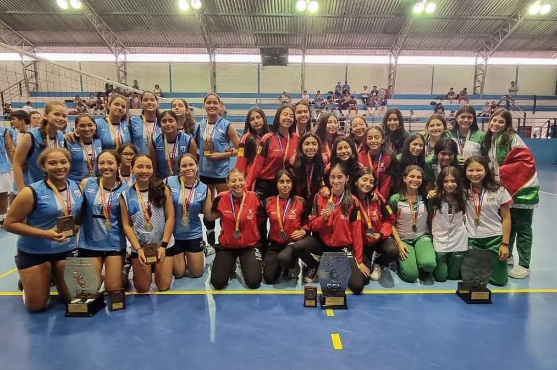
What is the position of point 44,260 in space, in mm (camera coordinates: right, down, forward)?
(-2147, 695, 3037)

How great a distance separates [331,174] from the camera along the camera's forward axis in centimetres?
362

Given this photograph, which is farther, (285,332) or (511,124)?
(511,124)

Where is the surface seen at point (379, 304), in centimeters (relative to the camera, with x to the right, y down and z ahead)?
(98, 117, 322)

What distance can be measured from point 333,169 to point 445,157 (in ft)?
4.38

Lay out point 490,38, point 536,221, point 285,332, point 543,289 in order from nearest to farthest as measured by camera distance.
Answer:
1. point 285,332
2. point 543,289
3. point 536,221
4. point 490,38

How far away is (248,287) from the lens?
3564mm

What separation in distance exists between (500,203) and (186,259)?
3.60 metres

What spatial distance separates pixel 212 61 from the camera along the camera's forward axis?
1881cm

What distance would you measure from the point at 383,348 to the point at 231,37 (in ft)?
59.1

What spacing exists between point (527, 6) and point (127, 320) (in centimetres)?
1949

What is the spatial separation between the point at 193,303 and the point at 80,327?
95 cm

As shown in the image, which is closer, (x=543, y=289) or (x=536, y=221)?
(x=543, y=289)

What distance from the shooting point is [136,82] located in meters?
18.7

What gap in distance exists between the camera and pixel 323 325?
284 centimetres

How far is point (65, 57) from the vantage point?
19.6 m

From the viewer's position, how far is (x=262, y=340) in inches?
104

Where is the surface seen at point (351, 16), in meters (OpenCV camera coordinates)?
(3.39, -7.91, 15.46)

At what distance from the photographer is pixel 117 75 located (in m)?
19.3

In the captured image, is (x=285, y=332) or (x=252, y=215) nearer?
(x=285, y=332)

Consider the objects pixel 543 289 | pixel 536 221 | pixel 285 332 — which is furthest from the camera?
pixel 536 221

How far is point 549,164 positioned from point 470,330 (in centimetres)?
1788

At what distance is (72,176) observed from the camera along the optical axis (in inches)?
143
